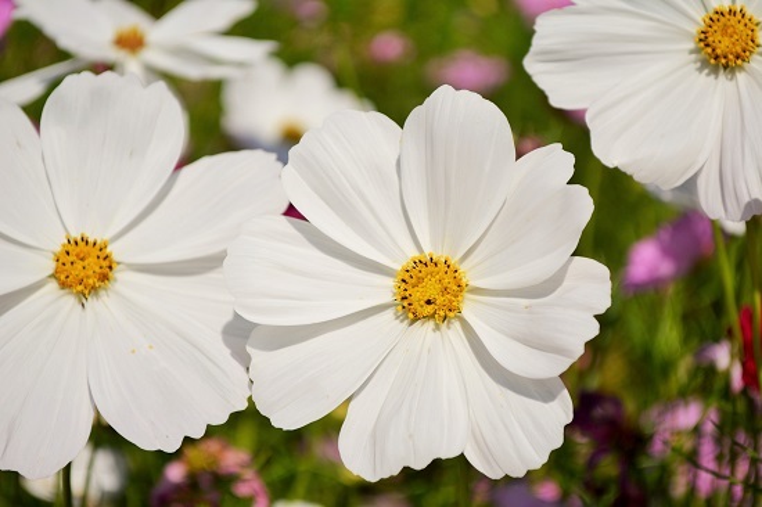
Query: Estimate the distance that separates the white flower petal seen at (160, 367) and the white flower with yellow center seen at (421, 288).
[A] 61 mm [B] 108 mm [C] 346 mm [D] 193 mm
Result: [A] 61 mm
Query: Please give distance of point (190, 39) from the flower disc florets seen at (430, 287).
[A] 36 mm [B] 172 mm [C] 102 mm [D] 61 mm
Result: [B] 172 mm
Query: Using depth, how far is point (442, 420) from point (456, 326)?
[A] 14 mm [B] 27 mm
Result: [B] 27 mm
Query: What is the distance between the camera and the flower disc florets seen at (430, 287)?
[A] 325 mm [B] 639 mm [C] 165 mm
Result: [A] 325 mm
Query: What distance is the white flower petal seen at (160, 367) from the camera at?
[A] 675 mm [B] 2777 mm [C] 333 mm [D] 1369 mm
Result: [C] 333 mm
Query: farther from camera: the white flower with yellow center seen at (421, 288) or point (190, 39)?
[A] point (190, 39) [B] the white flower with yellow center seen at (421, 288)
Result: [A] point (190, 39)
